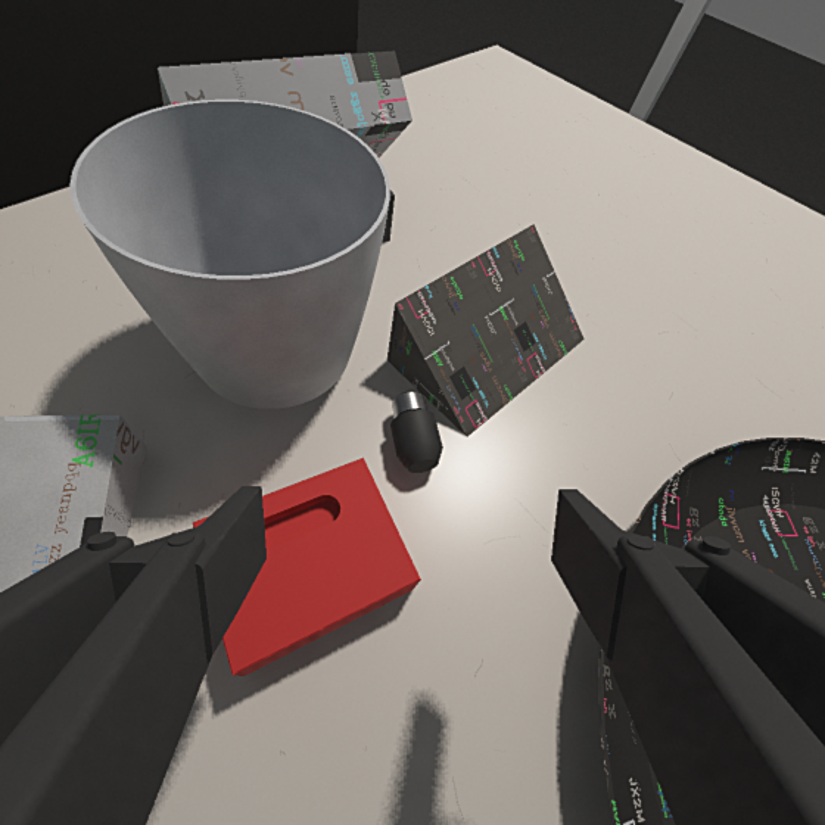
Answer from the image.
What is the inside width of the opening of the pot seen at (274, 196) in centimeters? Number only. 10.4
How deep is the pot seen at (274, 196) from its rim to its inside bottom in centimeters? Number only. 9.1
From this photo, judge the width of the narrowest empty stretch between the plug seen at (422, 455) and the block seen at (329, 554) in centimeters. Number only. 1.7
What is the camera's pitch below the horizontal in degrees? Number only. 58
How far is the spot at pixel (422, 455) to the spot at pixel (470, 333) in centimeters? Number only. 7.4
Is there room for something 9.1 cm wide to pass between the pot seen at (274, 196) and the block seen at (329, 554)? no
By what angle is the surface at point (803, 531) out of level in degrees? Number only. 0
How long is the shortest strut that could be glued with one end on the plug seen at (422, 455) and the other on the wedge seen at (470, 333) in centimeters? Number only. 0.8
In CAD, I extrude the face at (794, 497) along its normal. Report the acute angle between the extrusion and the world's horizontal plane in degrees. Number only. 64
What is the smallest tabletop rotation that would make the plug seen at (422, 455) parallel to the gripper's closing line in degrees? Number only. 78
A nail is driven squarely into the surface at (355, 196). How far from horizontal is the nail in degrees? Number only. 6
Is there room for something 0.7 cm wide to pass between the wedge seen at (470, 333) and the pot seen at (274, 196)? yes
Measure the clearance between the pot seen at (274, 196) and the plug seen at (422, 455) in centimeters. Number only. 3.1
